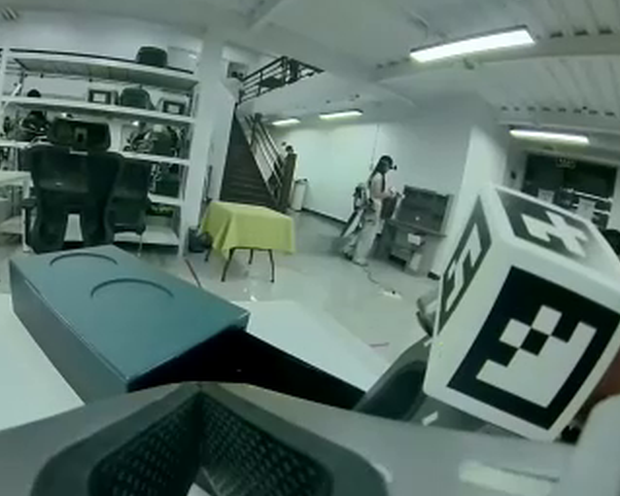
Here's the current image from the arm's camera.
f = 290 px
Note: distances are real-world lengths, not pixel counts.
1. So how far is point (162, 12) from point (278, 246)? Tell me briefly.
My estimate is 295 centimetres.
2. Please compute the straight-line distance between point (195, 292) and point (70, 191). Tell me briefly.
Best guess: 147 centimetres.
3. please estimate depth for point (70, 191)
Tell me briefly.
That's 118 centimetres.
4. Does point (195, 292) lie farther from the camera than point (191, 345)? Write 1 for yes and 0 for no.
1
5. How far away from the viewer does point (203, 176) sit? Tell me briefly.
Roughly 319 centimetres.
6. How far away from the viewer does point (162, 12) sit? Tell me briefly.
It's 249 centimetres away.
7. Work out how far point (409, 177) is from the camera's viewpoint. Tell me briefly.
Point (409, 177) sits about 542 centimetres away.
